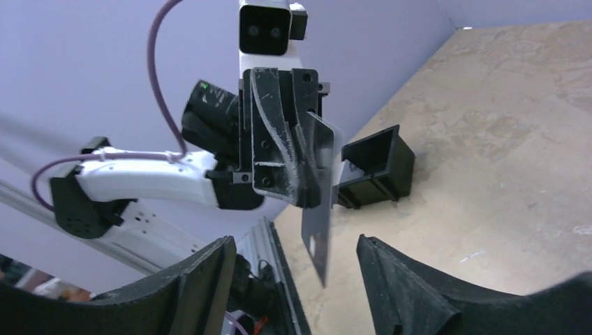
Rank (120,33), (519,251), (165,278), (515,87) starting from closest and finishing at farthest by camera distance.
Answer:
(165,278) < (519,251) < (515,87) < (120,33)

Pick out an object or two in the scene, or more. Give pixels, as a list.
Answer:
- black box (377, 164)

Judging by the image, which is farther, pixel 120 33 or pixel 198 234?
pixel 198 234

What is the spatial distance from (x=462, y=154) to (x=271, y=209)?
53.6 centimetres

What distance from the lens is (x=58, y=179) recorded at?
1.219 ft

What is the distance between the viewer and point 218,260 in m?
0.11

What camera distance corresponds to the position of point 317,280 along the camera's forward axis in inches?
22.77

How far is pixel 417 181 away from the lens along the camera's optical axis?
549mm

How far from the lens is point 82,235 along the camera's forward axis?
1.407 feet

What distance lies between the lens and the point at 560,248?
0.34m

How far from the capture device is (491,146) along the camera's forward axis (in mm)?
481

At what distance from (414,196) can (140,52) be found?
0.63m

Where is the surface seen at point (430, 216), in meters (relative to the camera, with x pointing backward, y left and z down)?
(-0.484, -0.206, 0.072)

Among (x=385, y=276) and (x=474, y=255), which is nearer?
(x=385, y=276)

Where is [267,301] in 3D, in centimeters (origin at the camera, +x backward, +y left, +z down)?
(-60.1, 6.7, 25.7)

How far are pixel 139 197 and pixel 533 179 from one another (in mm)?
526

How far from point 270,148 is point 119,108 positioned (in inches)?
23.47

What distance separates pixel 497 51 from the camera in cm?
61.2
